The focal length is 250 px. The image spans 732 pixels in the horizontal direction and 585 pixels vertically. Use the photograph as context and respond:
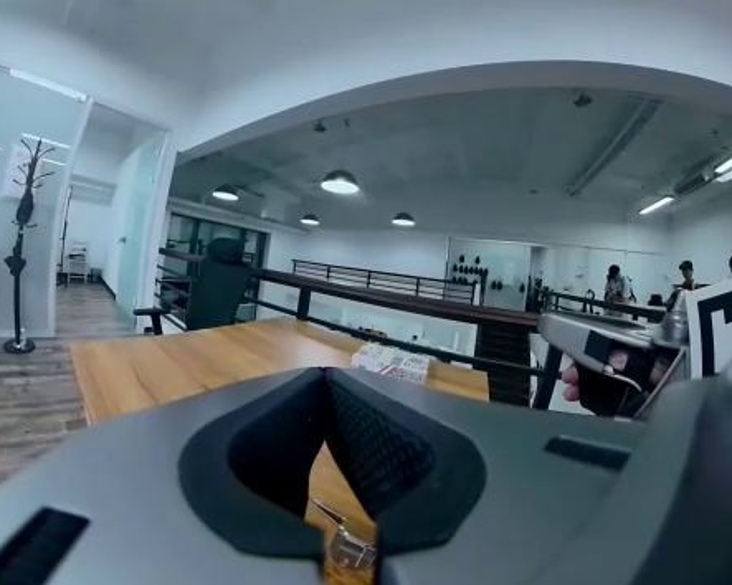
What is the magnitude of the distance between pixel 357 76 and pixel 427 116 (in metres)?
2.58

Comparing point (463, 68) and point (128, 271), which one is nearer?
point (463, 68)

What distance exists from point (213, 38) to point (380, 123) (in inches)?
111.12

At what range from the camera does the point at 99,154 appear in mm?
3012

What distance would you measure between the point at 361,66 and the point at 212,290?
185.0 cm

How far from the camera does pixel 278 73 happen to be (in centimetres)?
160.3

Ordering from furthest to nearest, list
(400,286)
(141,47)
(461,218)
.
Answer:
1. (400,286)
2. (461,218)
3. (141,47)

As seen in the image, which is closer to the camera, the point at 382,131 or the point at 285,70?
the point at 285,70

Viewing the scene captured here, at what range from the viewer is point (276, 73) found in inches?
63.52

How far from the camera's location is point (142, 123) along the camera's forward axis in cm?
181.1

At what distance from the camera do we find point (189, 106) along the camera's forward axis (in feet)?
7.15

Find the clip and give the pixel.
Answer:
(346, 537)

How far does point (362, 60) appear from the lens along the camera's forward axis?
4.142 feet

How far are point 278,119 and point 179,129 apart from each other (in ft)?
5.88

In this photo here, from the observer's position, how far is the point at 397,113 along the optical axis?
10.696 ft

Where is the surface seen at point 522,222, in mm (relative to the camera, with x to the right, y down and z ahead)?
(3838, -1558, 5539)

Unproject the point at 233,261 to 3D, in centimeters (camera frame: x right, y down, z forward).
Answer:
(-89.8, -19.0, 154.9)

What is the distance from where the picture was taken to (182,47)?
1.72 m
